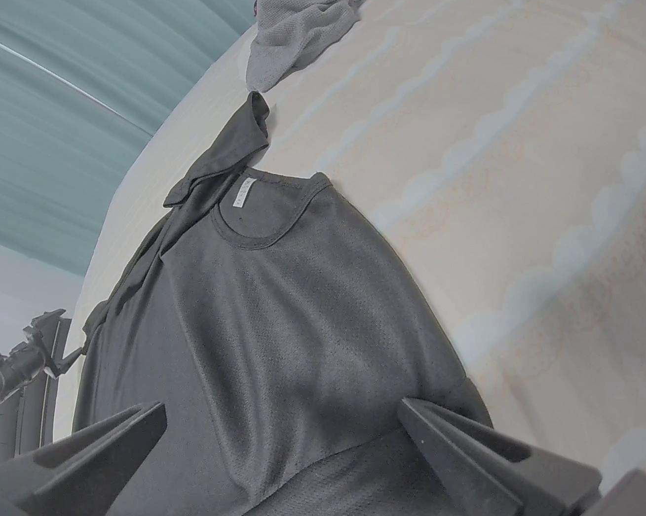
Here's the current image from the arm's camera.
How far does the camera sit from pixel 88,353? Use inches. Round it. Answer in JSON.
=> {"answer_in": 12}
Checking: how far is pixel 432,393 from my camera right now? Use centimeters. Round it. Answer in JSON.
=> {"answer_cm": 9}
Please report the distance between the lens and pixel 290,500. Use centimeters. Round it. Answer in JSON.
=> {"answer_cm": 9}
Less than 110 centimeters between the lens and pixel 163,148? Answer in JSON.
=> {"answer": true}
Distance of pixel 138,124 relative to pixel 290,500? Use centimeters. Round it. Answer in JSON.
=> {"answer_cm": 180}
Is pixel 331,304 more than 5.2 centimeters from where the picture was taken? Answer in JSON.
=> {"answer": true}
